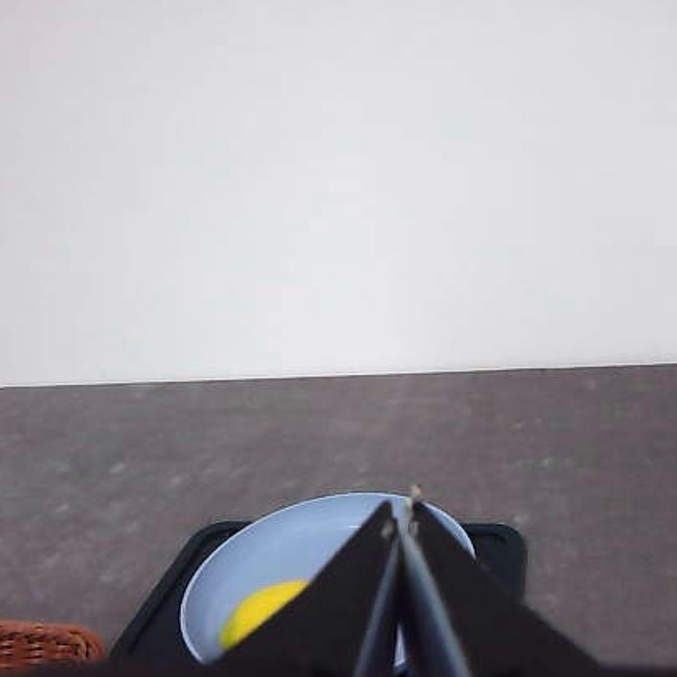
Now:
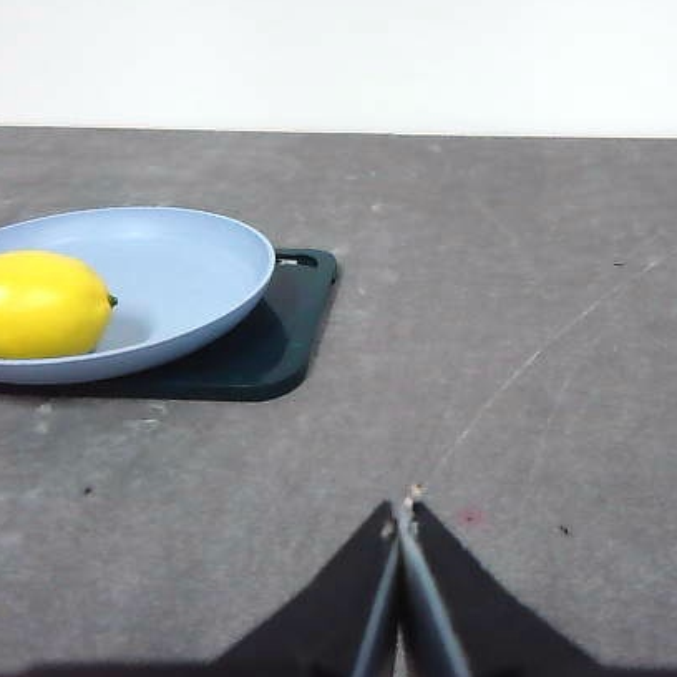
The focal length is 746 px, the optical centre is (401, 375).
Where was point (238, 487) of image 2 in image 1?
out of view
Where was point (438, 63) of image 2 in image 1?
[587, 309]
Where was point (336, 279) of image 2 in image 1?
[523, 557]
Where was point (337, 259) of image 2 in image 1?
[521, 534]
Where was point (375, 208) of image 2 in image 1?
[546, 464]
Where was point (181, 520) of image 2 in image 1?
out of view
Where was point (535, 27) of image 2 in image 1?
[675, 274]
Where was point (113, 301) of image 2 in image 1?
hidden
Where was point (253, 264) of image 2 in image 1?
hidden
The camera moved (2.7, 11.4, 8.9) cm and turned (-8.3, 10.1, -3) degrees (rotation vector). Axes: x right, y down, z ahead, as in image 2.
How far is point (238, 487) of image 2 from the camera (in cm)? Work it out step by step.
Same point in image 1: out of view, so can't triangulate
Estimated depth ≈ 31.3 cm
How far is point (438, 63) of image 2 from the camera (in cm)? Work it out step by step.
Same point in image 1: (587, 309)
Lens distortion: small
Without the rotation = (587, 309) rotated by (8.3, -10.1, 3) degrees = (460, 208)
Parallax in y = 208 − 63 = 145 px
Pixels from centre = 208 − 375 = -167 px
Depth = (focal length × move down − pixels from centre × move ahead) ÷ parallax = (746 × 11.4 − (-167) × 8.9) ÷ 145 = (8504.4 − (-1486.3)) ÷ 145 = 9990.7 ÷ 145 = 68.9 cm
